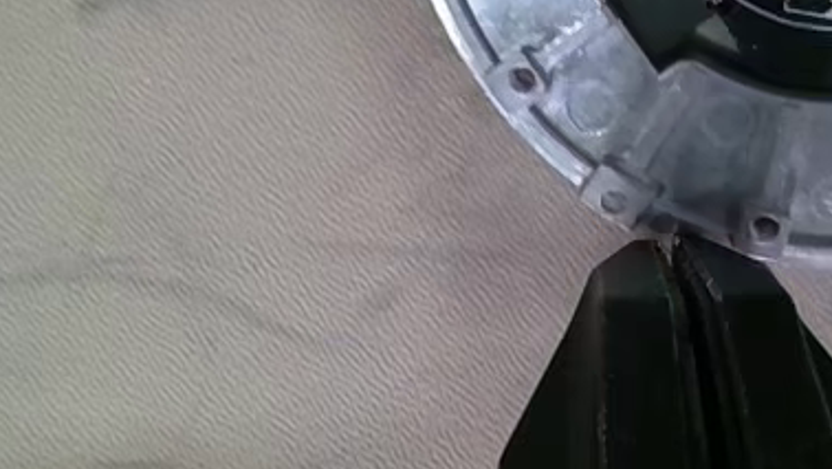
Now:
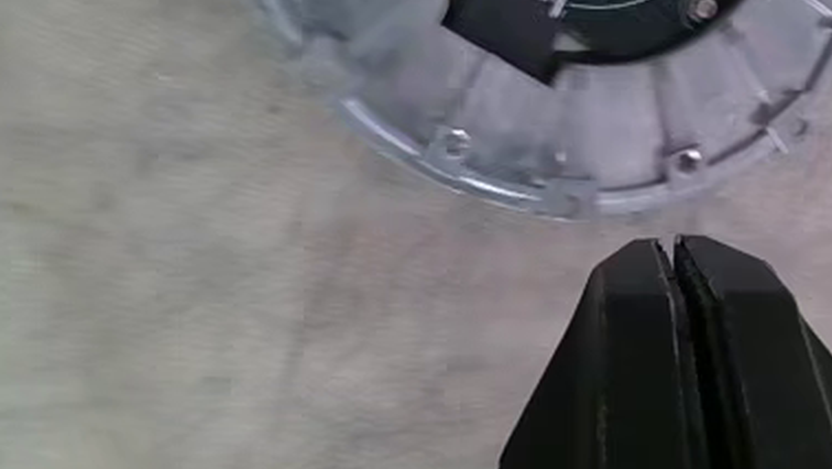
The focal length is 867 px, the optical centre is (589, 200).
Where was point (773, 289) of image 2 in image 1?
on the gripper
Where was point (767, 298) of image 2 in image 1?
on the gripper
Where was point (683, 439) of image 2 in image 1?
on the gripper
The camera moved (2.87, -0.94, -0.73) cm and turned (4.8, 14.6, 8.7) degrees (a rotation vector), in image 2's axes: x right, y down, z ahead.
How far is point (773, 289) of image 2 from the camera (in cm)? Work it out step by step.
Same point in image 1: it moves with the camera, so can't triangulate
Depth by eye ≈ 7.8 cm
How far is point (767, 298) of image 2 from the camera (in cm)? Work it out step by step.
Same point in image 1: it moves with the camera, so can't triangulate
Depth by eye ≈ 7.7 cm
